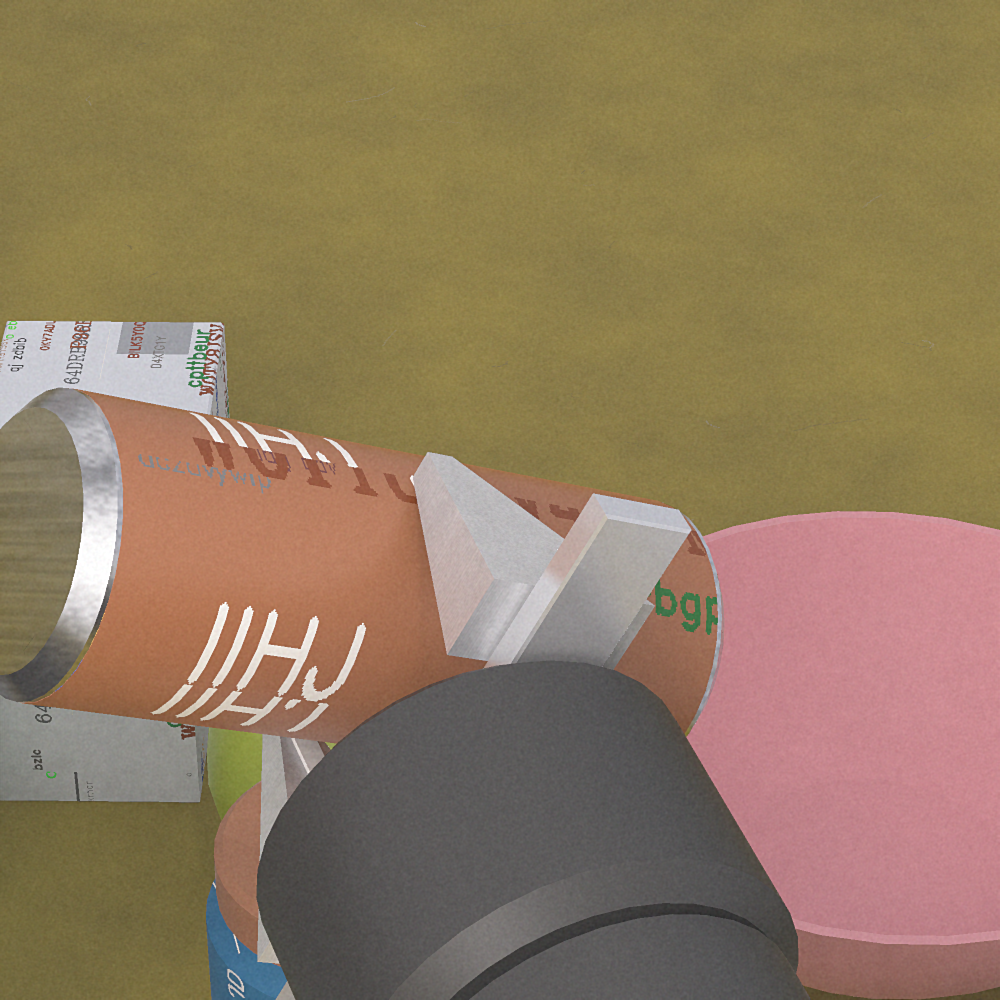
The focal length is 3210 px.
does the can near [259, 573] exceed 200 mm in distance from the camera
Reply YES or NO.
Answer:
YES
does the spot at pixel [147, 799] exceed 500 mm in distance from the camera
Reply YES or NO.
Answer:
YES
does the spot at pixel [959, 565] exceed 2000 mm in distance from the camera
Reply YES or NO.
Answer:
NO
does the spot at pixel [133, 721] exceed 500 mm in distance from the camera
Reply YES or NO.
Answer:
YES
